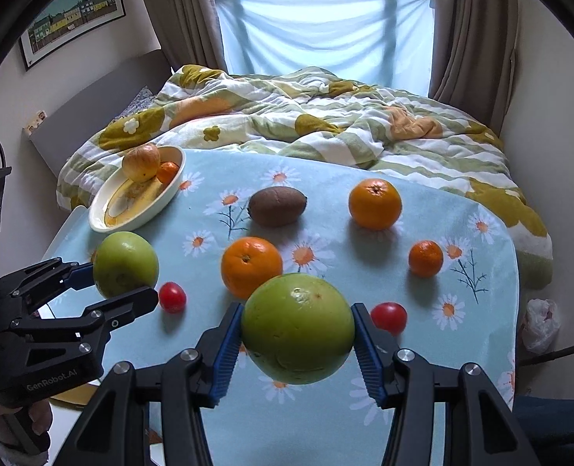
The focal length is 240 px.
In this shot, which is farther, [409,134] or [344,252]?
[409,134]

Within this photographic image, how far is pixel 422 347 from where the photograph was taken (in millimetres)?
173

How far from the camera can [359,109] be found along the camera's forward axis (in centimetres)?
81.9

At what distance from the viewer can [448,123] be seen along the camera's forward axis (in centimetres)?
69.5

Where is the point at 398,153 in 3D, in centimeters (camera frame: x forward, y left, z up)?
(66.3, -34.5, 25.6)

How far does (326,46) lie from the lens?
110.1 cm

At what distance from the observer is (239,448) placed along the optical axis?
0.137 metres

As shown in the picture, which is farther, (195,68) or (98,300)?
(195,68)

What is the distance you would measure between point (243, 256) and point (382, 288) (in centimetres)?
13.5

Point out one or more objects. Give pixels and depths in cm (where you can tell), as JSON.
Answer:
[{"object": "kiwi", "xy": [277, 205], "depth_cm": 25.4}, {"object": "daisy tablecloth", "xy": [470, 333], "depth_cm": 16.9}, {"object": "rumpled quilt", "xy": [314, 111]}]

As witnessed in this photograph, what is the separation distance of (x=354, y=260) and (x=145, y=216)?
0.896 feet

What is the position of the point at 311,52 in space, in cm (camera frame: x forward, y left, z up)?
(116.4, -13.7, 112.4)

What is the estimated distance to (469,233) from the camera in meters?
0.239

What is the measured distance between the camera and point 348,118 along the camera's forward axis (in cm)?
77.4

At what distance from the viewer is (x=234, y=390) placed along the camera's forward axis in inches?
6.80

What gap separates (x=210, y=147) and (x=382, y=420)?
0.849 m
